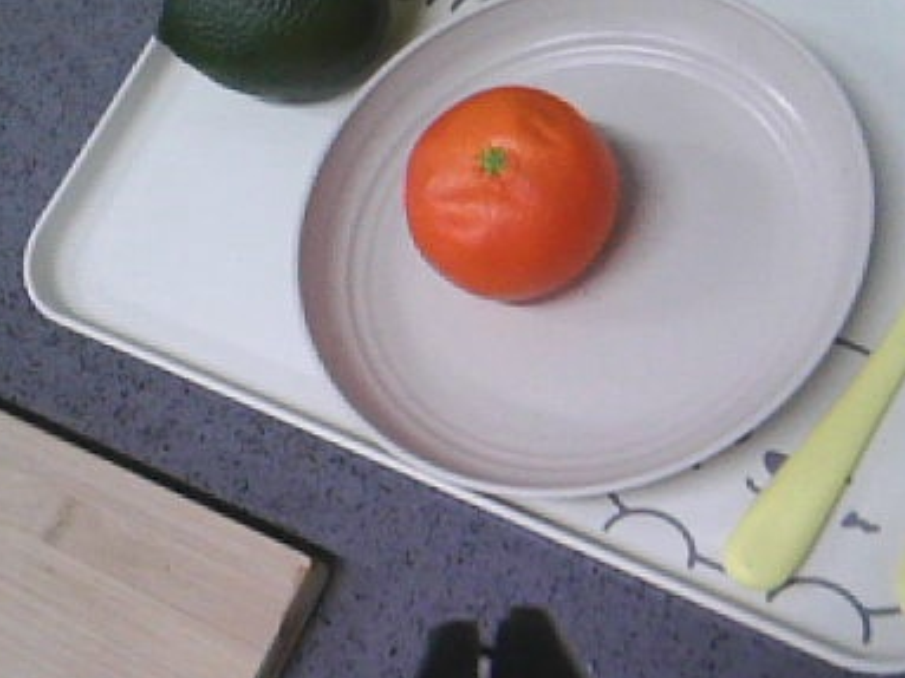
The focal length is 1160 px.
Is a small cleared corner of the counter enough for the plate near [603, 388] if it's enough for the orange near [509, 194]?
A) no
B) yes
A) no
Would it be wrong to call the orange near [509, 194] the smaller one compared with the plate near [603, 388]?
A) no
B) yes
A) no
